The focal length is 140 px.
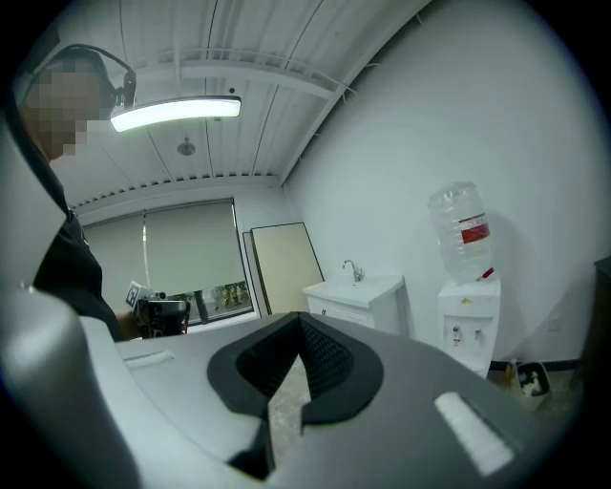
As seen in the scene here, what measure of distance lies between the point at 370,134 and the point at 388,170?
417 mm

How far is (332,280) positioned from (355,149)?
1.61 m

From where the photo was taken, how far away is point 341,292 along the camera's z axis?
1.25 meters

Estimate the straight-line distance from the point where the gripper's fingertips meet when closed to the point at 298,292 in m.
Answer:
2.04

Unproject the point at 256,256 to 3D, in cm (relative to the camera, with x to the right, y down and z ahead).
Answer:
(-64.6, 19.9, 209.0)

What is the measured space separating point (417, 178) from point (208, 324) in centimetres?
338.9

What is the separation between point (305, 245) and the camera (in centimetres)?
237.9

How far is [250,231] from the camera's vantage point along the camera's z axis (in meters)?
2.22

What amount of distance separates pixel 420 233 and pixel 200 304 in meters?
3.22

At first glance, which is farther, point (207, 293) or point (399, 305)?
point (207, 293)

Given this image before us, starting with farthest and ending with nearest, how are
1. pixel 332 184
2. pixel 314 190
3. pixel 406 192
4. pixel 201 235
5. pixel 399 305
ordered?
pixel 201 235, pixel 314 190, pixel 332 184, pixel 399 305, pixel 406 192

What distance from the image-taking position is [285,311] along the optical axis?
1.87m

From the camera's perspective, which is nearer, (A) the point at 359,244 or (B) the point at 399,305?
(B) the point at 399,305

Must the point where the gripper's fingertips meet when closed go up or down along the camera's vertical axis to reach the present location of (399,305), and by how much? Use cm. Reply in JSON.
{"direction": "down", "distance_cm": 51.2}

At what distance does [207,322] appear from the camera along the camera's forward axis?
7.029ft

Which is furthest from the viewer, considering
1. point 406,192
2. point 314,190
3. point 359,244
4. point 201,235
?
point 201,235

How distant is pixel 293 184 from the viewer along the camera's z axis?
2652mm

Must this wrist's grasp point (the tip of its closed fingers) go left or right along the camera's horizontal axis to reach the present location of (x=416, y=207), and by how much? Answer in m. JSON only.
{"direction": "right", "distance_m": 0.904}

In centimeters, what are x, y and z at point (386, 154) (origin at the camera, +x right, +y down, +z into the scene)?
(75.5, -77.5, 102.1)

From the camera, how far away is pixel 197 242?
2301 millimetres

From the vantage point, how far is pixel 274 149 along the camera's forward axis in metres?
2.08

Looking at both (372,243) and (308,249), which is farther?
(308,249)

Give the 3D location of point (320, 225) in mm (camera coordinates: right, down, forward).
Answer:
(309, -258, 2111)

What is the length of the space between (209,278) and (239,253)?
27.85 inches

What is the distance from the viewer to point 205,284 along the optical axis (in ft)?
7.38

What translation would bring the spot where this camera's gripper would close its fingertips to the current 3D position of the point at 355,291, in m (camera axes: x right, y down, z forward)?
(0.492, 0.369, 1.053)

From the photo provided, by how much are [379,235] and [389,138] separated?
88.6 cm
